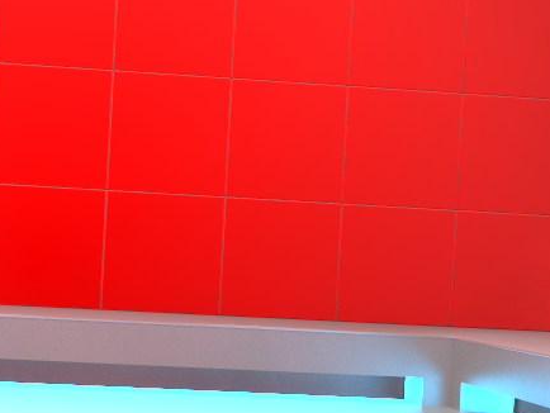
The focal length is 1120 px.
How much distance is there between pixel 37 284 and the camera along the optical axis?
180 inches

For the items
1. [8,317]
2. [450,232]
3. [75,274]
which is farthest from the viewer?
[450,232]

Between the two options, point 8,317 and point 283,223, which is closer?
point 8,317

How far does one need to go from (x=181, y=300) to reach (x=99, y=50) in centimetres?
110

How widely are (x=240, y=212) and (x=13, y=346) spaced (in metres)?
1.32

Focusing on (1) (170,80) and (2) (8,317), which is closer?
(2) (8,317)

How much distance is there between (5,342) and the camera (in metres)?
3.75

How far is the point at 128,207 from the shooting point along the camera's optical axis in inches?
183

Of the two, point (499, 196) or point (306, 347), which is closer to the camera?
point (306, 347)

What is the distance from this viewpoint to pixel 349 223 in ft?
15.9

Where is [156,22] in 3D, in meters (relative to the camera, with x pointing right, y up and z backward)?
(-0.50, 0.77, -4.71)

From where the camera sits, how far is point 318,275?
4.80 metres

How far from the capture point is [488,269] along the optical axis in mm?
4958

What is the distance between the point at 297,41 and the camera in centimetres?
483

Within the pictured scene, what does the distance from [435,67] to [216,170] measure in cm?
104

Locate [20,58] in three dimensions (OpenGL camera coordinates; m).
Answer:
(-1.05, 0.61, -4.59)

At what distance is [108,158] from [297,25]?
0.98 meters

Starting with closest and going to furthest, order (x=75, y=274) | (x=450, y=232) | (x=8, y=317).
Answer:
(x=8, y=317) → (x=75, y=274) → (x=450, y=232)

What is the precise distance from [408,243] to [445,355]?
906 millimetres

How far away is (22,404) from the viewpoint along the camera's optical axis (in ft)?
11.0

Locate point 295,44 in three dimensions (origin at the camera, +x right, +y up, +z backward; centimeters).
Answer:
(8, 68, -483)

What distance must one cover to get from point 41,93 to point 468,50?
6.01 feet

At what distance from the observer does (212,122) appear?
474 cm
